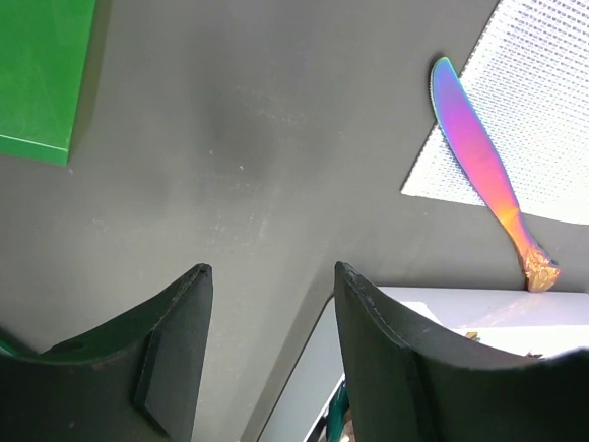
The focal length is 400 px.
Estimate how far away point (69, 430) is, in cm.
5.5
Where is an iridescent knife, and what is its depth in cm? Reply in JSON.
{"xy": [470, 143], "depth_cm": 19.5}
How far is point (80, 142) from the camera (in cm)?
14.2
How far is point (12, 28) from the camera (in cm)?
11.5
